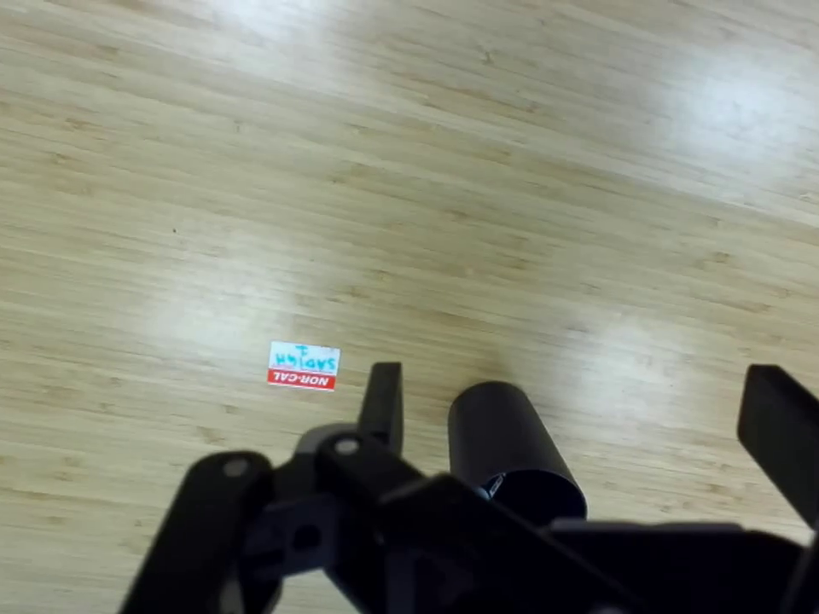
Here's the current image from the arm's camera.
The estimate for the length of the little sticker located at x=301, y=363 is 5.1 centimeters.
